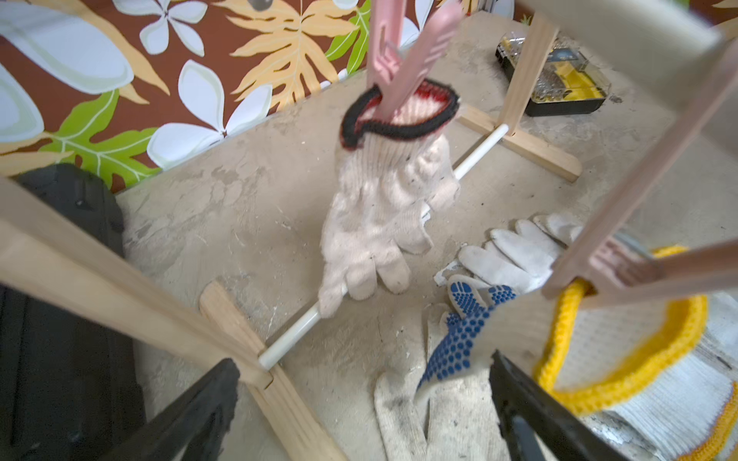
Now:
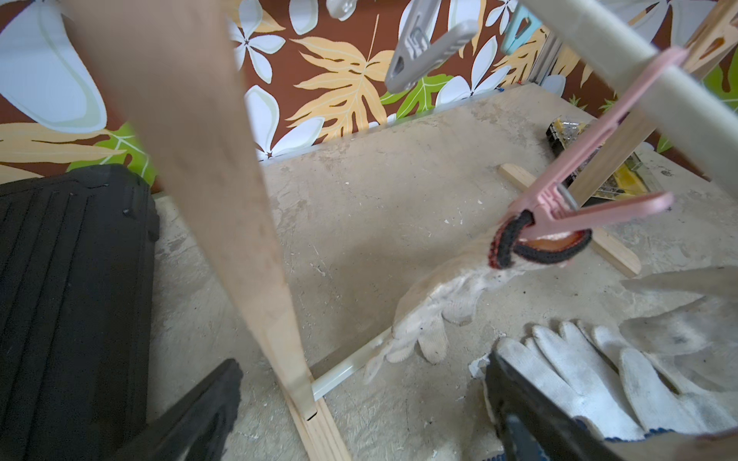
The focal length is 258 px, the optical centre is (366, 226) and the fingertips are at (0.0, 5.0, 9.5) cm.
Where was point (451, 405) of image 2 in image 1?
[420, 313]
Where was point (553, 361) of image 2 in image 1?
[511, 255]
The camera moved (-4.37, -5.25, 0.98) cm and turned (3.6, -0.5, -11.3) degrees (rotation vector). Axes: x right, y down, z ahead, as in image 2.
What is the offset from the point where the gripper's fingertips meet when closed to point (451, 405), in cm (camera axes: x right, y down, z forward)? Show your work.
Match in image 1: (420, 313)
Lens distortion: small, but non-square pixels can throw off triangulation
Depth: about 24.8 cm
Right of the camera: about 8.2 cm
Down from the camera: about 16.2 cm
From the fingertips = (right, down, depth) - fingertips = (8.2, 16.2, 24.8) - (0.0, 5.0, 9.5) = (8.2, 11.2, 15.3) cm
Between the fingers? no
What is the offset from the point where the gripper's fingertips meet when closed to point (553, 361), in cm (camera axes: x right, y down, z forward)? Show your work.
Match in image 1: (511, 255)
Lens distortion: small, but non-square pixels can throw off triangulation
Depth: about 26.3 cm
Right of the camera: about 19.1 cm
Down from the camera: about 12.9 cm
From the fingertips = (right, down, depth) - fingertips = (19.1, 12.9, 26.3) - (0.0, 5.0, 9.5) = (19.1, 7.9, 16.8) cm
Between the fingers? no
